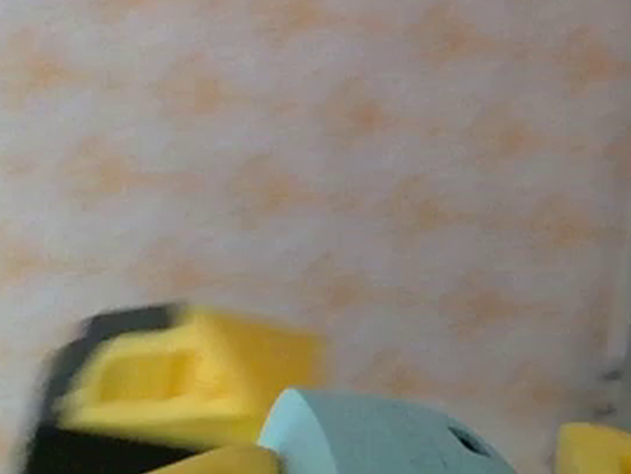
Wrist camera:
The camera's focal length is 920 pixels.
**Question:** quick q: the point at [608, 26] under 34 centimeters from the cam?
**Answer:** No.

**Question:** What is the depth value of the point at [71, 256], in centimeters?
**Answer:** 72.2 centimeters.

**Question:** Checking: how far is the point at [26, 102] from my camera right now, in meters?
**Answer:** 0.696 meters.

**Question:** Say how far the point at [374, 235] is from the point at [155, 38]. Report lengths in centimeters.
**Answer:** 22.9 centimeters.

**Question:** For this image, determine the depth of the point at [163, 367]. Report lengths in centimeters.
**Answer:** 20.6 centimeters.

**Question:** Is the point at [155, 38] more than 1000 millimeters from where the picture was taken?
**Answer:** No.

